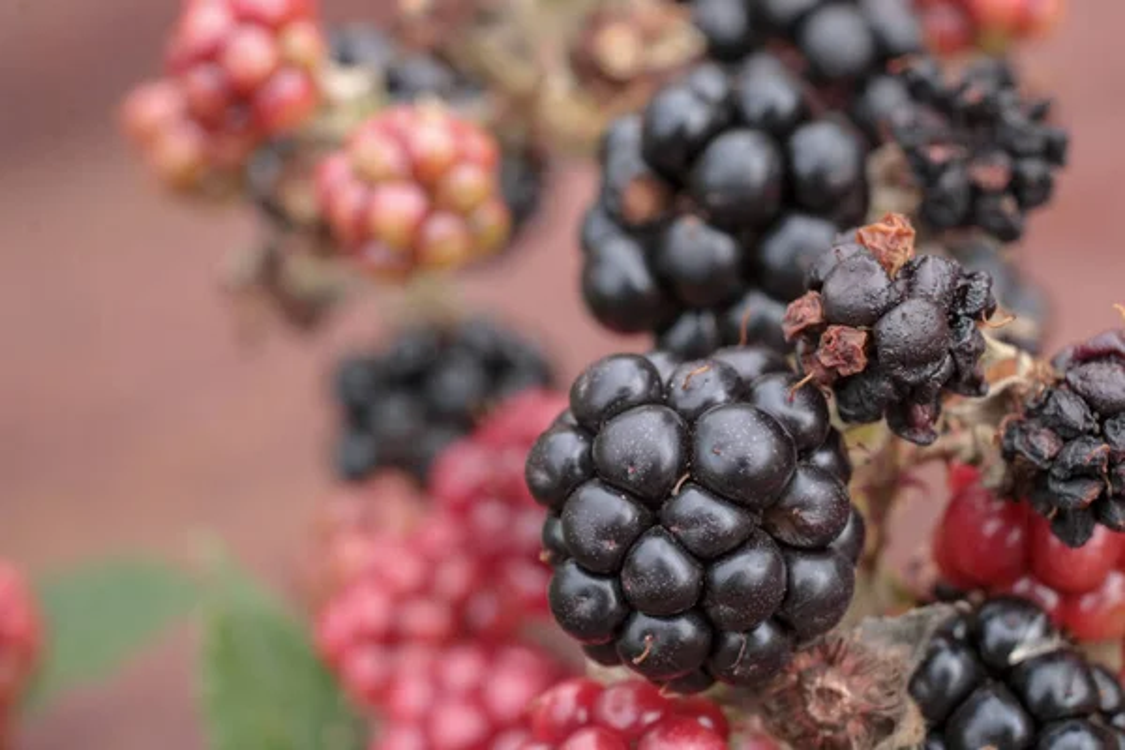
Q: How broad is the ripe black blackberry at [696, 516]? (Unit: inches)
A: 0.7 in
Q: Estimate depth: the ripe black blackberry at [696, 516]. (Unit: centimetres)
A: 10.9 cm
